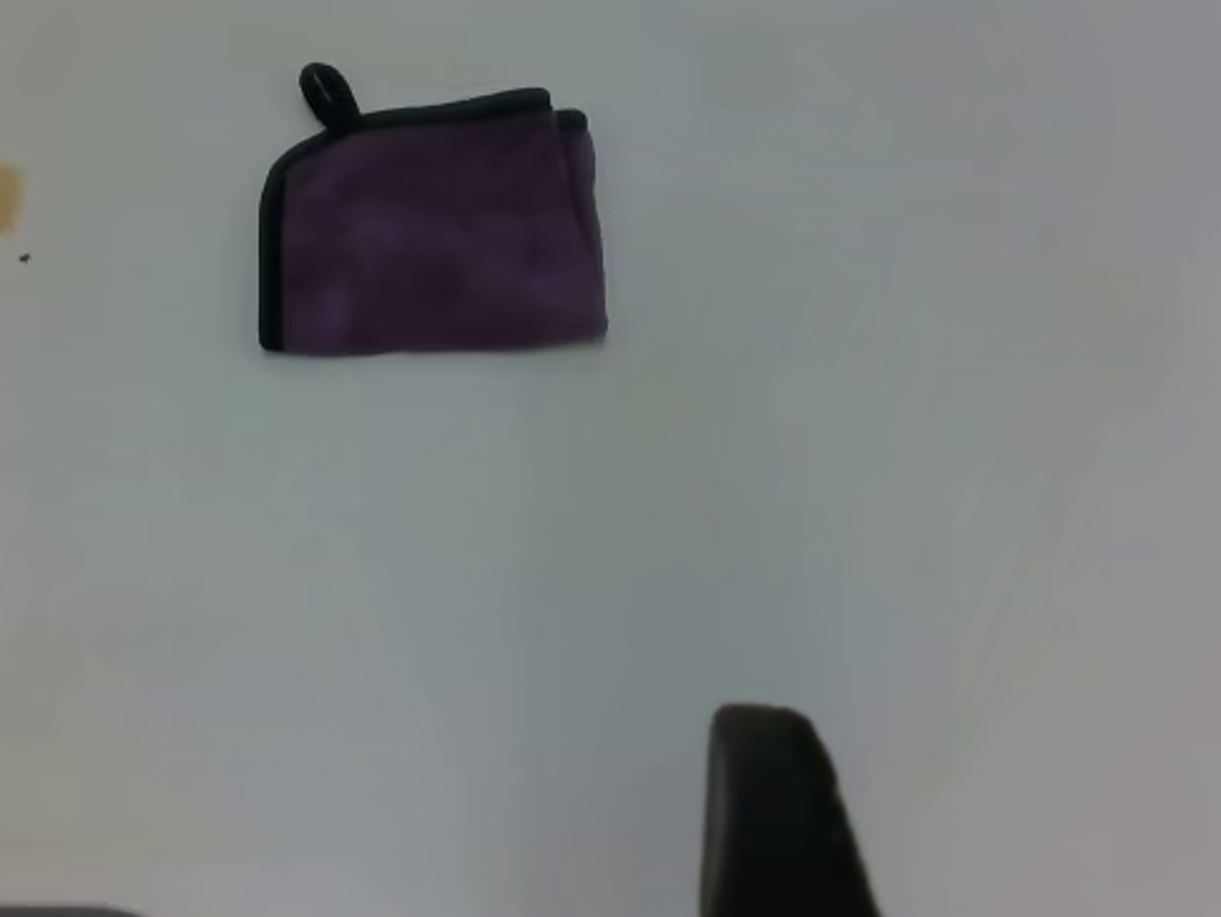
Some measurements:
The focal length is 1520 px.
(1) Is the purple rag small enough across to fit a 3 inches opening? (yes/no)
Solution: No.
